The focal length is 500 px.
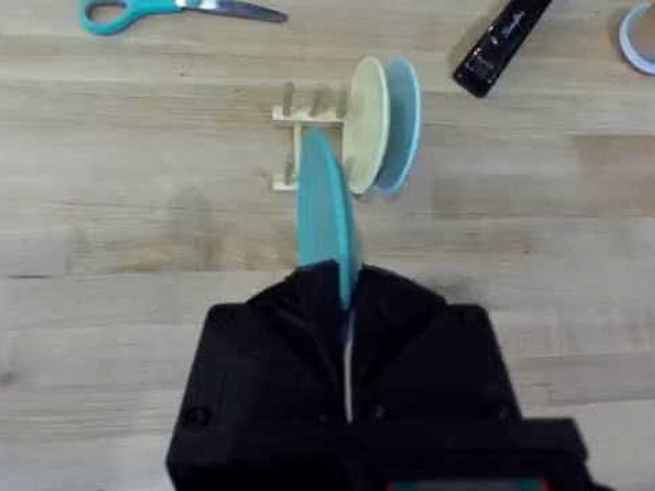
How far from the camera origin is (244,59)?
493 millimetres

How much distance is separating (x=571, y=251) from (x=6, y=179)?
0.534 meters

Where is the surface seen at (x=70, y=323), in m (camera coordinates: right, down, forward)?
(-0.218, 0.067, 0.431)

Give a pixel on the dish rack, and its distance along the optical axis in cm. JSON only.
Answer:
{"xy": [296, 115], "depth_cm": 47.2}

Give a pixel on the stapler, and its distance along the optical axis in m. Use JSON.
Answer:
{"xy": [498, 44], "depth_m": 0.464}

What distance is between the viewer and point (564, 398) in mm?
465

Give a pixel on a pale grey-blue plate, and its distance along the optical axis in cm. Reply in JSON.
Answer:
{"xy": [403, 122], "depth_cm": 39.1}

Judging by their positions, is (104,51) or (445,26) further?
(445,26)

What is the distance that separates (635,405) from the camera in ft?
1.545

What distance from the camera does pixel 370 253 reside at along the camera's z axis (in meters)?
0.470

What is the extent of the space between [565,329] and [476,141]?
0.205 meters

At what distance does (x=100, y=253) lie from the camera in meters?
0.444

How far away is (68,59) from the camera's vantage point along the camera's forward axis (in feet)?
1.555

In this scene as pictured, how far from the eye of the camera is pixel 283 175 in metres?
0.465

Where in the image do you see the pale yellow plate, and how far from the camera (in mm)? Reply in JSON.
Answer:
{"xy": [365, 123], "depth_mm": 419}

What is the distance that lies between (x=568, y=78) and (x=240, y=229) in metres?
0.386

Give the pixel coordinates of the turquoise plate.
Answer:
(324, 205)

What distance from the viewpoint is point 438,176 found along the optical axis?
0.493 m

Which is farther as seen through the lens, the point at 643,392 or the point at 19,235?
the point at 643,392

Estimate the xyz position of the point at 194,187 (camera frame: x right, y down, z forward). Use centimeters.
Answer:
(-12.3, -5.4, 46.5)

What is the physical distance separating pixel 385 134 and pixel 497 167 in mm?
182

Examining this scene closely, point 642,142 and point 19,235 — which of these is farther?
point 642,142
